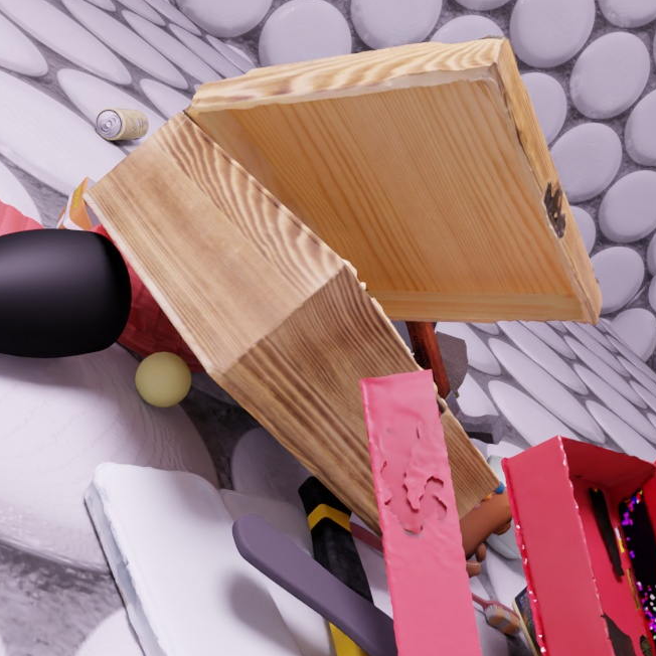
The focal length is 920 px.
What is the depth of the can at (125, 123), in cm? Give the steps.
Opposite edges: (94, 125), (149, 125)
True span: about 6.8 cm
Apparent span = 149 - 94 = 55 px
Depth = focal length * true span / apparent span = 920 * 6.8 / 55 = 113.7 cm
